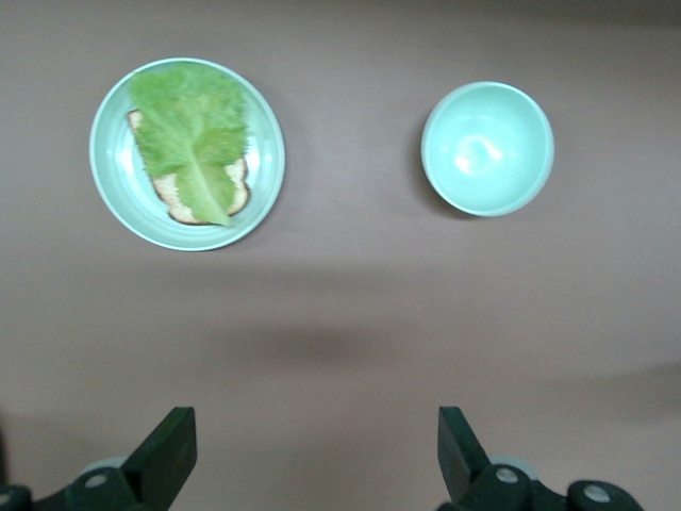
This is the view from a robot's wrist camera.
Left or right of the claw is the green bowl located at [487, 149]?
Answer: right
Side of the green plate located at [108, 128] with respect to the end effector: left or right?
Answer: left
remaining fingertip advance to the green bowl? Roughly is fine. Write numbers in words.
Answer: thirty-one centimetres
